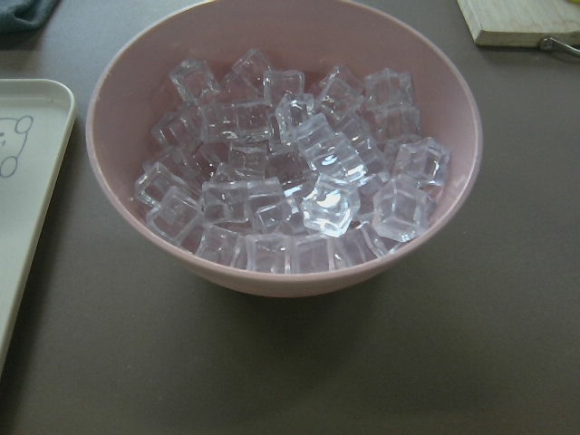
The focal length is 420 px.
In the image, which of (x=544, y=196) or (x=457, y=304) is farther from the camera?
(x=544, y=196)

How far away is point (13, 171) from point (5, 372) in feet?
0.458

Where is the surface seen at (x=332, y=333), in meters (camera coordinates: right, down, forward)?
(0.023, 0.064, 0.237)

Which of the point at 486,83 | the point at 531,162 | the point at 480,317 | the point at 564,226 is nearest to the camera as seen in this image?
the point at 480,317

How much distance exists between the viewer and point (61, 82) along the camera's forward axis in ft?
1.152

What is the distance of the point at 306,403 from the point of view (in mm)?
217

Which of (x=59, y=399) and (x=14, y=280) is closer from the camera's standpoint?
(x=59, y=399)

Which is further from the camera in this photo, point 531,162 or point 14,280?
point 531,162

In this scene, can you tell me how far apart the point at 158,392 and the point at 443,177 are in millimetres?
182

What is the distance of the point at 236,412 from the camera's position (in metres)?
0.214

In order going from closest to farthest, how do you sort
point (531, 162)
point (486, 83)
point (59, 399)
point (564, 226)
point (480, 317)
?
1. point (59, 399)
2. point (480, 317)
3. point (564, 226)
4. point (531, 162)
5. point (486, 83)

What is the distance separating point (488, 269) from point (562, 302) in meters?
0.044

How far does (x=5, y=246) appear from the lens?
260 mm

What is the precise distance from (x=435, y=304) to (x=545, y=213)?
10.8 centimetres

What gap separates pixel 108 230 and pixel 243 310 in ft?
0.345

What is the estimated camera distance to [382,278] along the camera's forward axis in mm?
256

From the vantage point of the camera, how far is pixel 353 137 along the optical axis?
0.241 metres

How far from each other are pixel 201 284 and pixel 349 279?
0.377 ft

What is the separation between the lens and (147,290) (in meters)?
0.250

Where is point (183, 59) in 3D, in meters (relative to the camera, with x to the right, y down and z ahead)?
(-0.061, -0.091, 0.239)

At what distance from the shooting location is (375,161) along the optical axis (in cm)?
22.9

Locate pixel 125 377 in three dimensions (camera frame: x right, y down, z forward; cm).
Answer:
(-8.8, 8.4, 22.4)

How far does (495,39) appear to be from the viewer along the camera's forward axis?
0.371 metres
